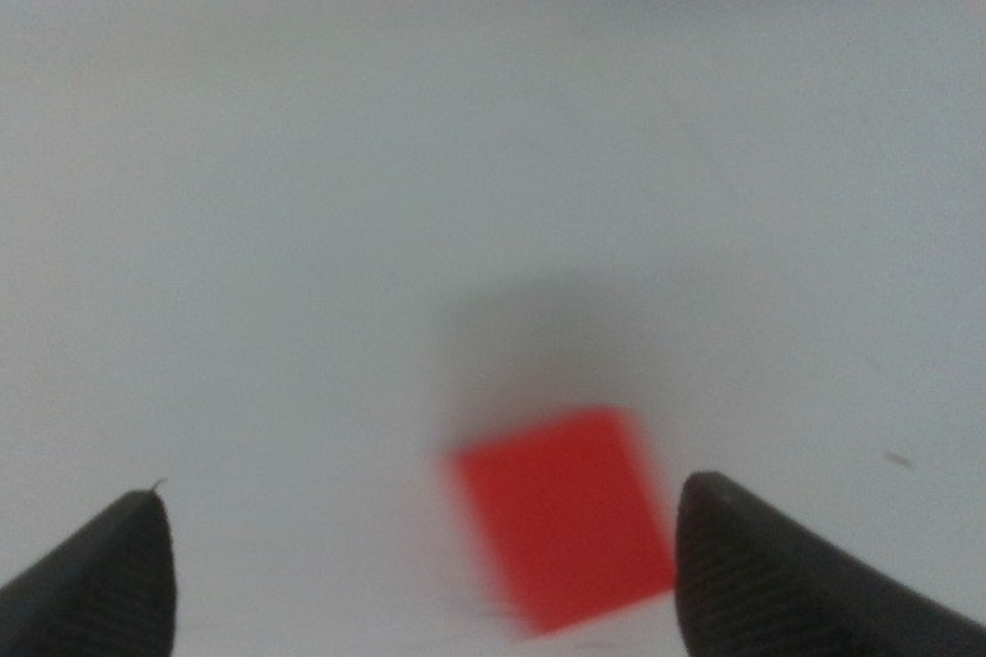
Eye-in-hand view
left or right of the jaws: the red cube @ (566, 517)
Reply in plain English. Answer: Confirmed: right.
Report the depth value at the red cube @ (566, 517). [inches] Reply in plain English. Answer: The depth is 9.5 in.
